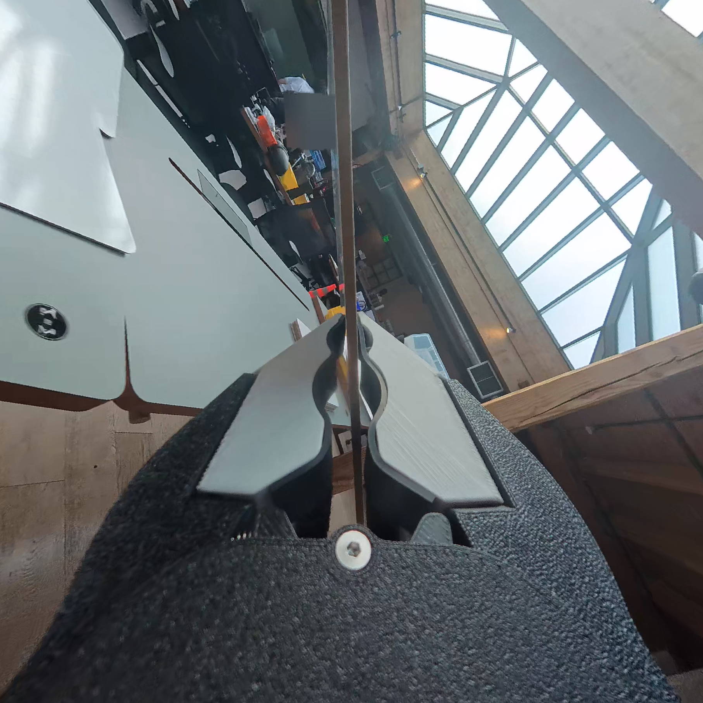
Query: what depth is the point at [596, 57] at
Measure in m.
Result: The point at [596, 57] lies at roughly 2.046 m from the camera.
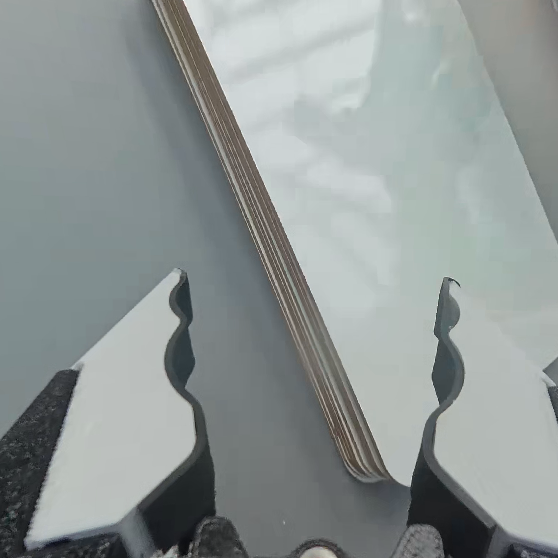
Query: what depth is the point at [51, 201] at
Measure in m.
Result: The point at [51, 201] lies at roughly 0.187 m from the camera.
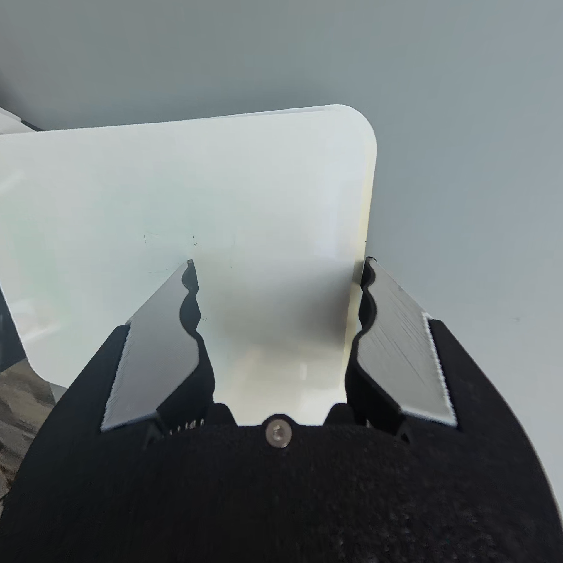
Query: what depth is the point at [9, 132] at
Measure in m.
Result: The point at [9, 132] lies at roughly 0.178 m from the camera.
